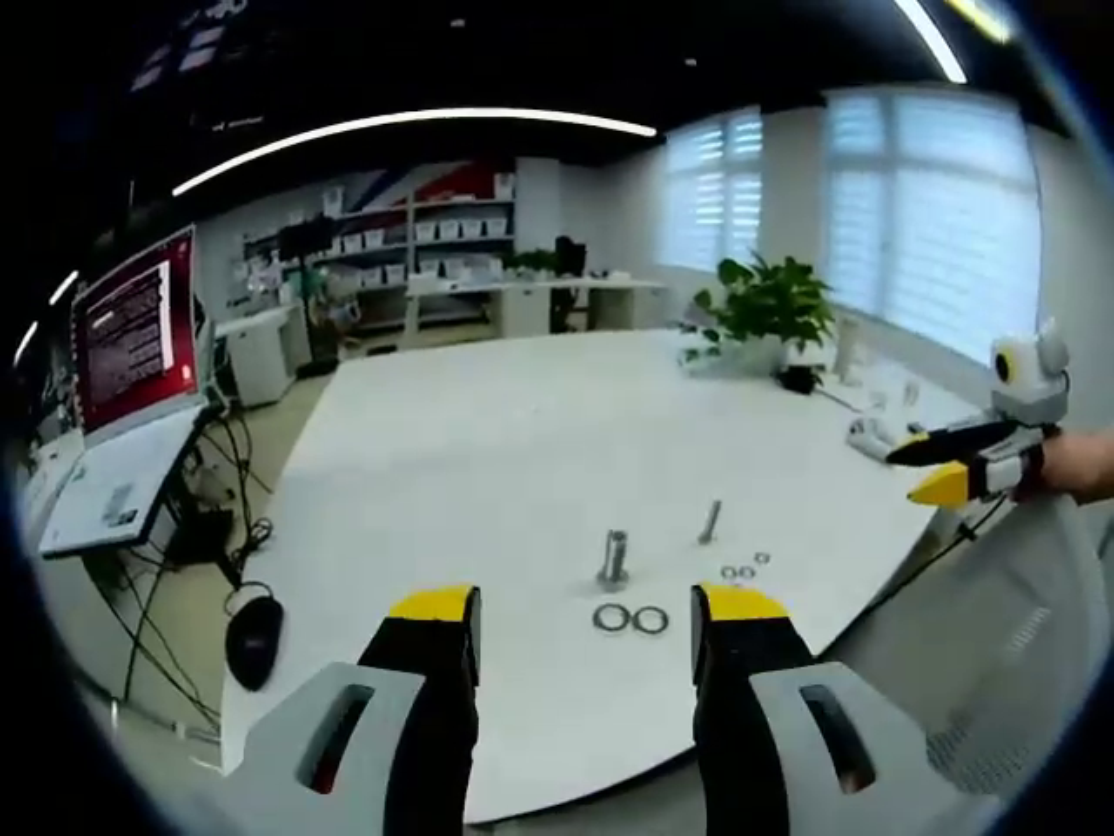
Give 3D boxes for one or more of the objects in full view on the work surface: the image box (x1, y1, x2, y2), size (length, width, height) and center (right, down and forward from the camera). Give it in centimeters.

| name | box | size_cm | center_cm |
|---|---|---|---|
| metal bolt | [597, 529, 628, 592] | [2.7, 1.3, 6.4] | [5.3, 14.1, 33.5] |

